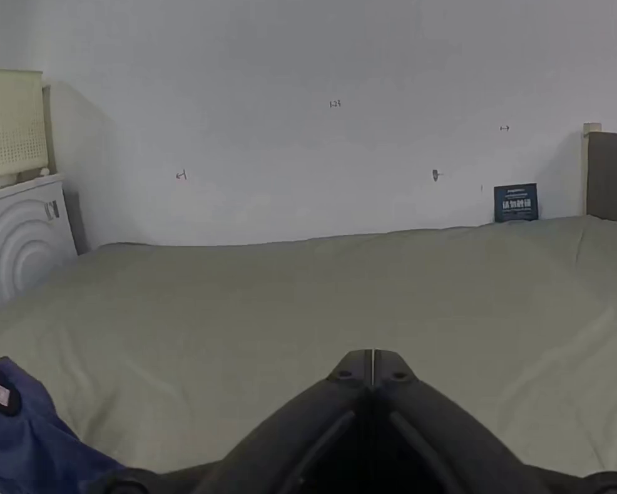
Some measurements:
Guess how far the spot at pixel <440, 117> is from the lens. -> Looking through the camera, the spot at pixel <440, 117> is about 1.11 metres away.
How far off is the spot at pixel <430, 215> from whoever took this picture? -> The spot at pixel <430, 215> sits 1.22 metres from the camera.
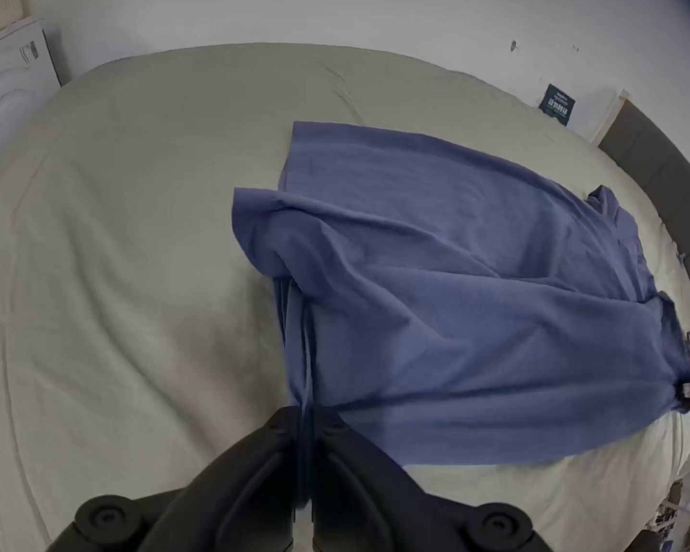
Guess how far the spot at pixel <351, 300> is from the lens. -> Looking through the camera, the spot at pixel <351, 300> is about 0.15 metres away.
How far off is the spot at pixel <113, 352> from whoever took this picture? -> The spot at pixel <113, 352> sits 0.12 metres from the camera.
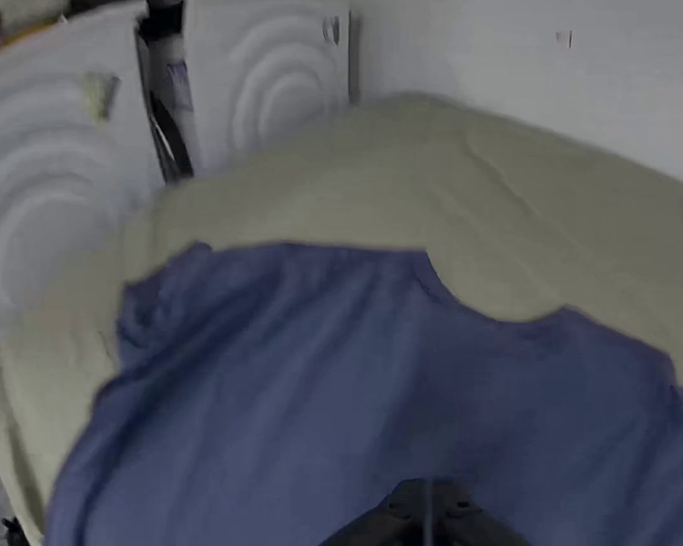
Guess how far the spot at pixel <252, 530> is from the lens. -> Looking through the camera, the spot at pixel <252, 530> is about 0.17 metres away.
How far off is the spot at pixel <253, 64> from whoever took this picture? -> The spot at pixel <253, 64> sits 0.73 metres from the camera.
